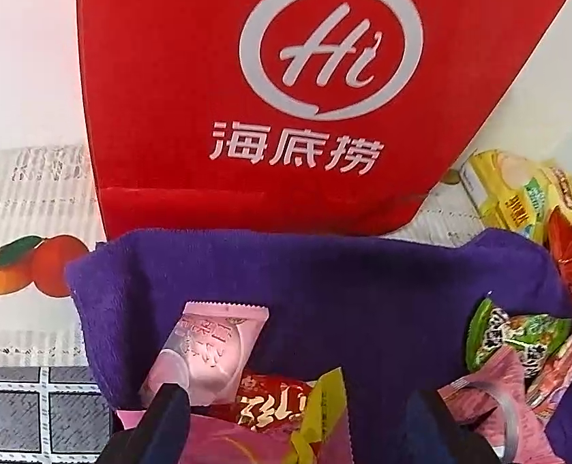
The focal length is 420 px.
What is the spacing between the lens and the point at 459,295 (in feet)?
0.952

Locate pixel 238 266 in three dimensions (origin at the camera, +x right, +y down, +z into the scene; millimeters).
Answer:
(-28, 20, 246)

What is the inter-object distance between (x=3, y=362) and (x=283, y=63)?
22.0 centimetres

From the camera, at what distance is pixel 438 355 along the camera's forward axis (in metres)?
0.262

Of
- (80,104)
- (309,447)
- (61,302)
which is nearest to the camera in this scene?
(309,447)

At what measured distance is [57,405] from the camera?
186mm

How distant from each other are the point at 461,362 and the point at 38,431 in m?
0.270

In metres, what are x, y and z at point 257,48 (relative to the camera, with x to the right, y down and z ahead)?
(-0.013, -0.081, 0.172)

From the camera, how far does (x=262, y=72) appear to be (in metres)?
0.183

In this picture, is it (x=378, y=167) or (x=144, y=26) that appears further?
(x=378, y=167)

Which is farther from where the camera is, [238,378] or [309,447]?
[238,378]

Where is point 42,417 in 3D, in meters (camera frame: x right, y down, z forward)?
(-0.132, 0.094, 0.180)

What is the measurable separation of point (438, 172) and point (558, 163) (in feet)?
1.128

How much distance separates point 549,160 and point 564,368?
343 mm

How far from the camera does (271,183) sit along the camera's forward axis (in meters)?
0.248

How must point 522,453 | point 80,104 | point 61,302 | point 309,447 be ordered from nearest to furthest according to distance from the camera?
point 309,447 → point 522,453 → point 61,302 → point 80,104

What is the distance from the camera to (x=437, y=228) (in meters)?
0.356

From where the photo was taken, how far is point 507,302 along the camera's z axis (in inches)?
11.65

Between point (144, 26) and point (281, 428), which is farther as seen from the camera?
point (281, 428)

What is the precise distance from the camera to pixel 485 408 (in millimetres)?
195

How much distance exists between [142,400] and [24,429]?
0.072m

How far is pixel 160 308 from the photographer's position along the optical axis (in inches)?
9.08

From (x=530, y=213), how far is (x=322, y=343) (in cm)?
23.2
